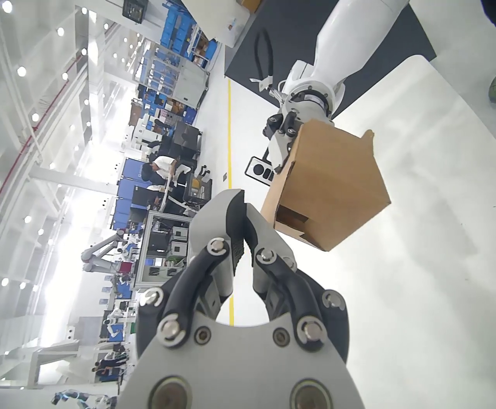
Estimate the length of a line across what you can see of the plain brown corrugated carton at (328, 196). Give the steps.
Physical size: about 11.8 cm
Endpoints: (308, 243), (355, 136)
Apparent size = sqrt((355 - 308)^2 + (243 - 136)^2) = 117 px
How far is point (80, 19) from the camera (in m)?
5.004
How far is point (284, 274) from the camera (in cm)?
7.9
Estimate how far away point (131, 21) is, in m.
4.987
